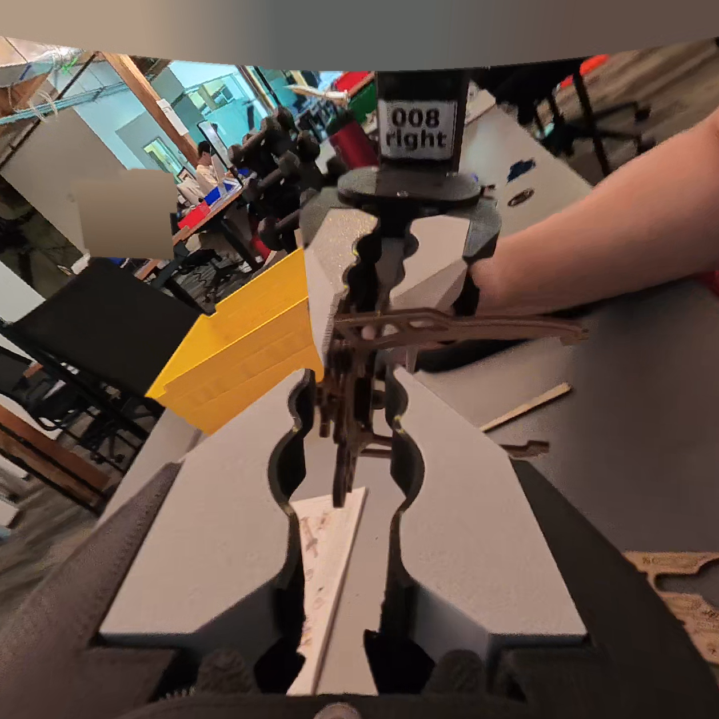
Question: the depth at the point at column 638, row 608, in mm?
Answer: 63 mm.

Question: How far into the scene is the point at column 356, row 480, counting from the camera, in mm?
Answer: 382 mm.

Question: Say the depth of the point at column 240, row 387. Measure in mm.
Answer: 569 mm.

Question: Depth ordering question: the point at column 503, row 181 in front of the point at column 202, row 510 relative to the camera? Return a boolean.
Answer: False

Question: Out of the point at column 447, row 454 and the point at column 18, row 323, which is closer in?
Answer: The point at column 447, row 454.

